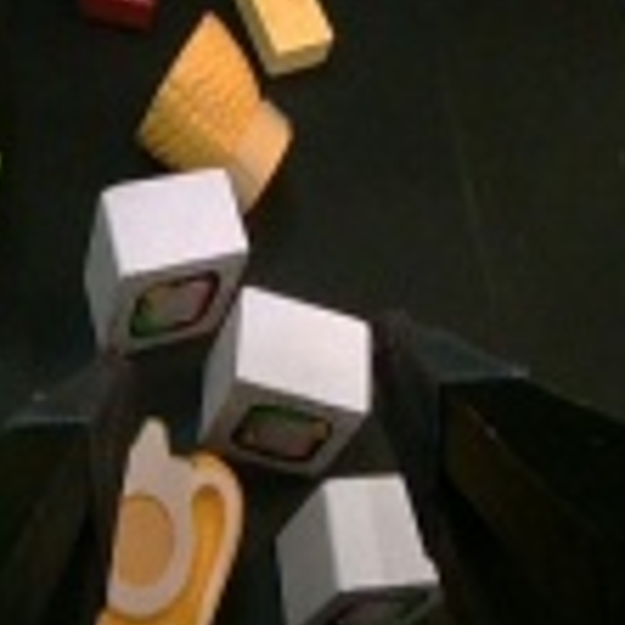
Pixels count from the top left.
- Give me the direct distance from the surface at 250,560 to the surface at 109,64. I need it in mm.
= 129
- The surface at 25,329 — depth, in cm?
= 24.4
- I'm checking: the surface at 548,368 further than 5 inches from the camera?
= yes
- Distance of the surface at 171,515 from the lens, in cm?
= 21.9
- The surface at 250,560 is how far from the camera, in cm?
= 24.5
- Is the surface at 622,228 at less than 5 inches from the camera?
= no
